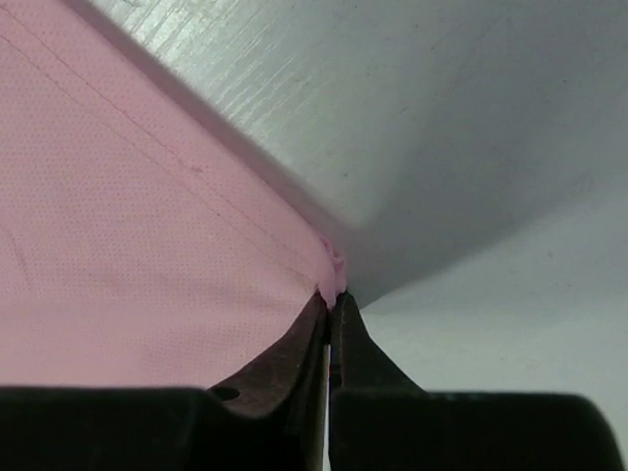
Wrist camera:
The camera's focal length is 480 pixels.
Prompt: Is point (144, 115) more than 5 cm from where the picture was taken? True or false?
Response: true

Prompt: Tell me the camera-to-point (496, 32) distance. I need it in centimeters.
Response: 9.5 cm

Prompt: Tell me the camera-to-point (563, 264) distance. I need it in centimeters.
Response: 12.9 cm

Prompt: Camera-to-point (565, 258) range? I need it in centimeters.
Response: 12.8 cm

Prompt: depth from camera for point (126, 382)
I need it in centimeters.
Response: 18.4 cm

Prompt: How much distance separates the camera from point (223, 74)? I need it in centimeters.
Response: 10.8 cm

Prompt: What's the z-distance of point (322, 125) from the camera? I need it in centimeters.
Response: 11.3 cm

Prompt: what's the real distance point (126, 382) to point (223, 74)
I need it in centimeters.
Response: 12.9 cm

